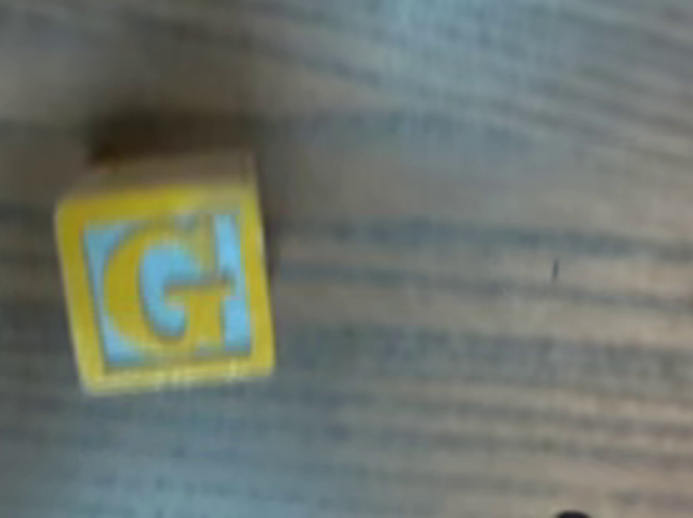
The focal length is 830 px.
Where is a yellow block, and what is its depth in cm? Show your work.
Location: (158, 223)
Opposite edges: (64, 284), (263, 263)
Span in pixels = √((263 - 64)² + (284 - 263)²) = 200 px
Physical span ≈ 2.9 cm
Depth = focal length × physical span / span in pixels = 830 × 2.9 / 200 = 12.0 cm
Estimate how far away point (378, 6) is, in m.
0.139
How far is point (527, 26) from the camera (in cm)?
14.0
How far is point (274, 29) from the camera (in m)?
0.140
